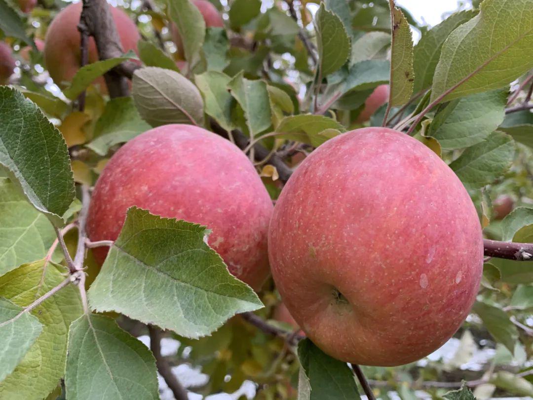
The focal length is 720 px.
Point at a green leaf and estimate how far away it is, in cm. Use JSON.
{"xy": [168, 277], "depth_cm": 25.0}
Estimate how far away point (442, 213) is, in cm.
25.2
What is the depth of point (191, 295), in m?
0.244
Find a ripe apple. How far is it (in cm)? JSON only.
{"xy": [375, 247], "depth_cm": 24.6}
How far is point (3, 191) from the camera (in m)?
0.295
